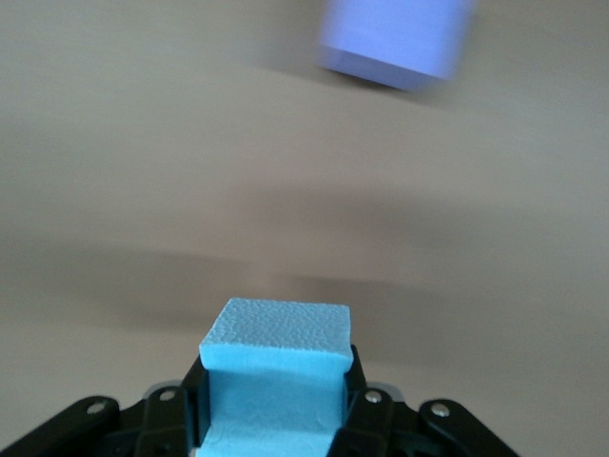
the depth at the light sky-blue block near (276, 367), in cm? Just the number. 14.0
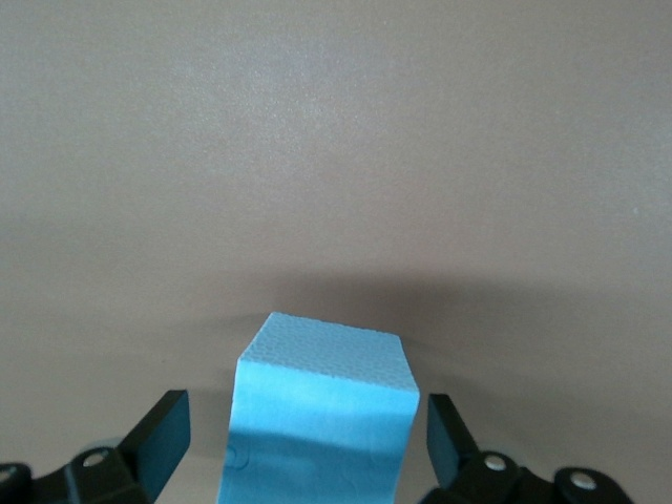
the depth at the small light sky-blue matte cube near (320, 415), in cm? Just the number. 13.0
